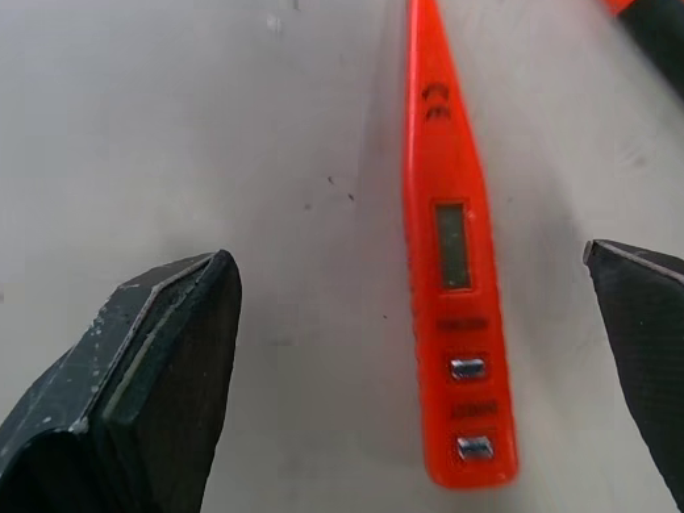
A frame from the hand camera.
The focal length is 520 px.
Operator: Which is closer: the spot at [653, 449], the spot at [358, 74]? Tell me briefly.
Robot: The spot at [653, 449], by the look of it.
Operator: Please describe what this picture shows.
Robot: A slim red-orange device with a small display and two metallic buttons lies on a pale grey surface between two dark gripper fingers, with part of an orange and black object visible in the upper right corner.
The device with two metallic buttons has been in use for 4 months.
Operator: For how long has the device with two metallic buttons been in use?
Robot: 4 months
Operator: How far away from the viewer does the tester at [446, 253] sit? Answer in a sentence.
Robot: The tester at [446, 253] sits about 100 mm away.
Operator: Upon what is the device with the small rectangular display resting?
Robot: A pale grey surface
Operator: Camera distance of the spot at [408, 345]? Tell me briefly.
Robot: Estimated at 102 mm.
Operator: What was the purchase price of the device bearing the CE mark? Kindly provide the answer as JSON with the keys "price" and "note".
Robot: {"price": null, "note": "The purchase price cannot be determined from the photo."}
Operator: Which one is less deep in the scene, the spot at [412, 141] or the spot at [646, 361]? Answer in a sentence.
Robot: It's the spot at [646, 361].
